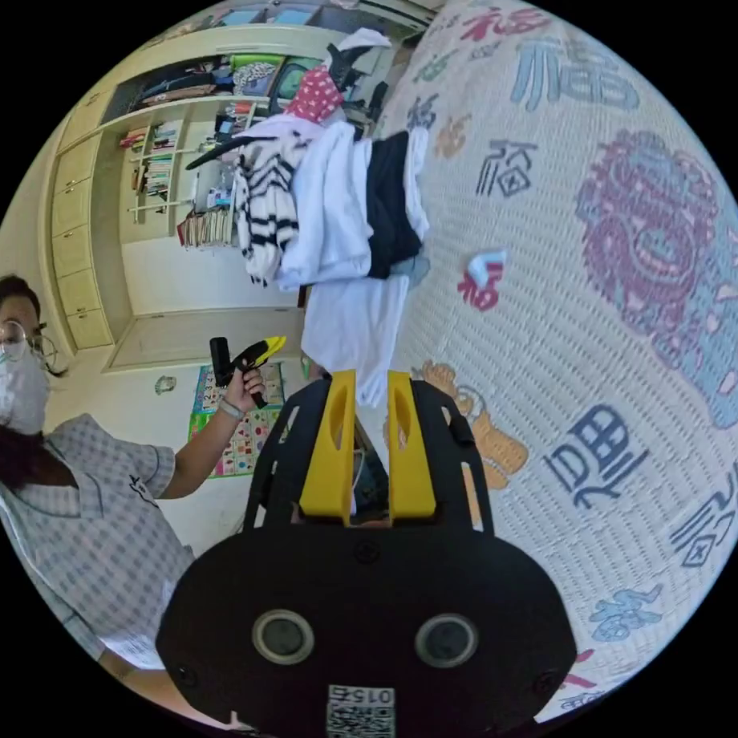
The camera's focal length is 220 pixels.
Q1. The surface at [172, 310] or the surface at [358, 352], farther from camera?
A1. The surface at [172, 310]

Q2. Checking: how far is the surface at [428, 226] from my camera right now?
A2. About 145 millimetres

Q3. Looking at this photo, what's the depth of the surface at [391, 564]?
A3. About 40 millimetres

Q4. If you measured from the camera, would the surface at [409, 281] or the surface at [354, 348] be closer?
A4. The surface at [409, 281]

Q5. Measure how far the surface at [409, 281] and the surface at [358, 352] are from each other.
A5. About 108 millimetres

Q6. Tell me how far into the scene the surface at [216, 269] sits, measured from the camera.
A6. About 1861 millimetres

